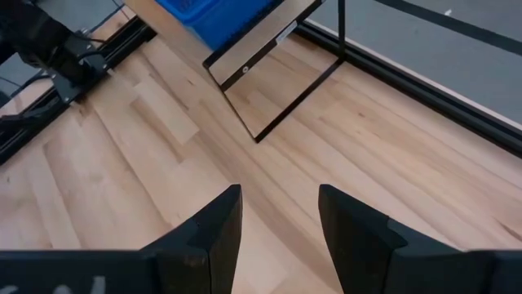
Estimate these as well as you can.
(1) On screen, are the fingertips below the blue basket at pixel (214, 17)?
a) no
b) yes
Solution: b
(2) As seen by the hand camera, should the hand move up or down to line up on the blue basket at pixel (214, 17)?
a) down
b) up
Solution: b
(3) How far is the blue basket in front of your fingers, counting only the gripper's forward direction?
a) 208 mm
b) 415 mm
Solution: a
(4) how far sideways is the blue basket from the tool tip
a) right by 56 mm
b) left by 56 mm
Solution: b
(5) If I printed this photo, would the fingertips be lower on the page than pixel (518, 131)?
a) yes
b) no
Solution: a
